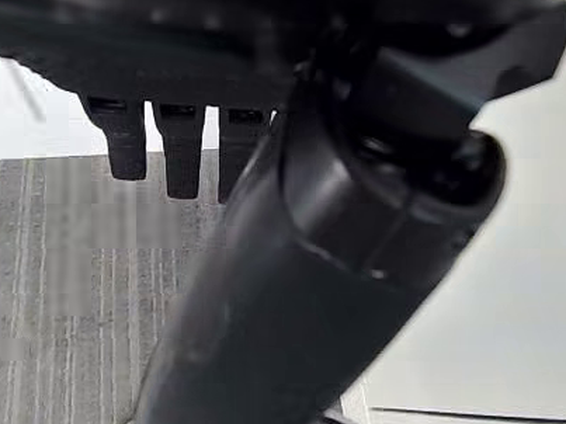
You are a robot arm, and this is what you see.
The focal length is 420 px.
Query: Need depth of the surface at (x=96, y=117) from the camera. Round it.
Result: approx. 10 centimetres
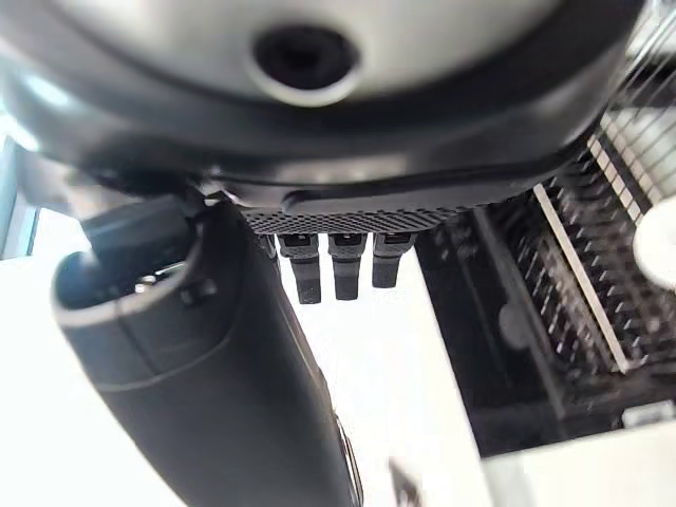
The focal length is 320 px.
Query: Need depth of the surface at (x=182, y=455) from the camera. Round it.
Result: approx. 7 centimetres
